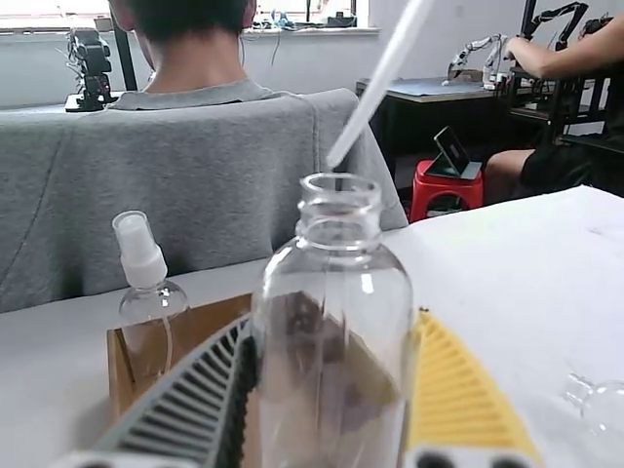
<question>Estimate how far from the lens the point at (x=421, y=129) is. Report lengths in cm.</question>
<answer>220.6</answer>
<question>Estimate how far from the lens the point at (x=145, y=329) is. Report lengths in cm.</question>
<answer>31.2</answer>
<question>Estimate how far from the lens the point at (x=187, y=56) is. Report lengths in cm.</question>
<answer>59.7</answer>
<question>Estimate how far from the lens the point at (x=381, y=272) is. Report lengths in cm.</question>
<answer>11.4</answer>
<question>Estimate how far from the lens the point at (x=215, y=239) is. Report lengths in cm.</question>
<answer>53.2</answer>
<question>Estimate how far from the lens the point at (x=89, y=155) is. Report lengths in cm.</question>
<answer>43.1</answer>
